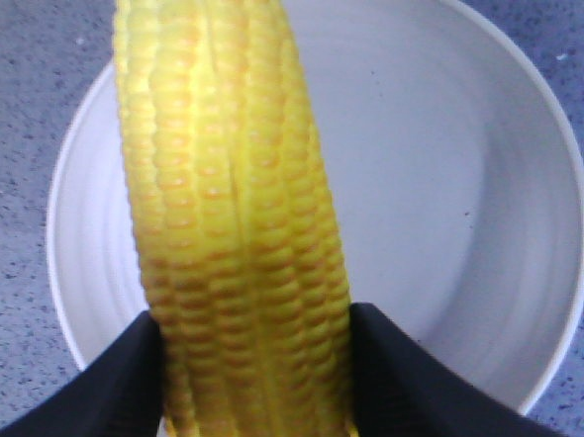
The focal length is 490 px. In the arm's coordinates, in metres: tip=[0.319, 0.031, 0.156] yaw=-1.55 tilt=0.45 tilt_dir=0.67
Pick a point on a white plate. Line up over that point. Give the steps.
White plate: pixel (452, 155)
Where the gripper would land: (255, 338)
Error right in the image ≈ 0.052 m
Error up in the image ≈ 0.051 m
Image right, in the arm's axes = (cos(yaw), sin(yaw)) = (cos(-1.55), sin(-1.55)) = (0.021, -1.000)
Image up, in the arm's axes = (-sin(yaw), cos(yaw)) = (1.000, 0.021)
Move = error right × image right + error up × image up = 0.052 × (0.021, -1.000) + 0.051 × (1.000, 0.021) = (0.052, -0.051) m
Target = tip + move = (0.319, 0.031) + (0.052, -0.051) = (0.371, -0.020) m
Length of the move = √(0.052² + (-0.051)²) = 0.073 m
Lined up already (within 0.02 m)? 0.073 ≥ 0.02, so no
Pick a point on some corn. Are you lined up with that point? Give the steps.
Corn: pixel (235, 227)
Where the gripper would land: (255, 338)
Error right in the image ≈ 0.004 m
Error up in the image ≈ 0.029 m
Image right, in the arm's axes = (cos(yaw), sin(yaw)) = (cos(-1.55), sin(-1.55)) = (0.021, -1.000)
Image up, in the arm's axes = (-sin(yaw), cos(yaw)) = (1.000, 0.021)
Move = error right × image right + error up × image up = 0.004 × (0.021, -1.000) + 0.029 × (1.000, 0.021) = (0.029, -0.003) m
Target = tip + move = (0.319, 0.031) + (0.029, -0.003) = (0.348, 0.028) m
Length of the move = √(0.029² + (-0.003)²) = 0.029 m
Lined up (within 0.02 m)? 0.029 ≥ 0.02, so no
